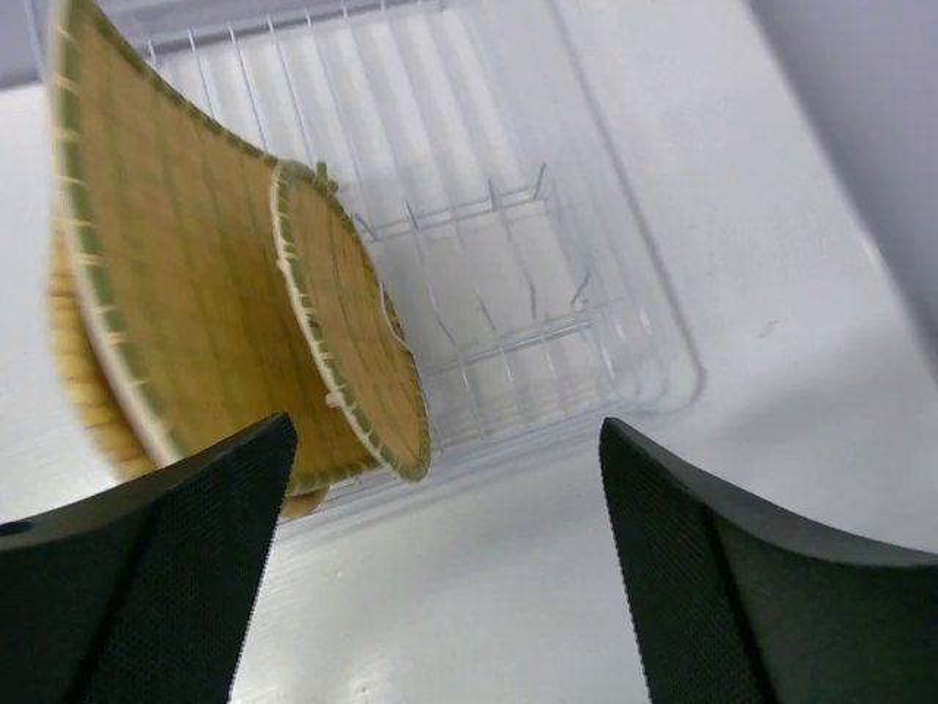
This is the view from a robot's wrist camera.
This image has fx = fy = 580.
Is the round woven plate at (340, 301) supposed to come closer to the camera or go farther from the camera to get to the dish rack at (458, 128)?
farther
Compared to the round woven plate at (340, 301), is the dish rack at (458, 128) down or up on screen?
up
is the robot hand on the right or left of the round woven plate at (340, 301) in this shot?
right
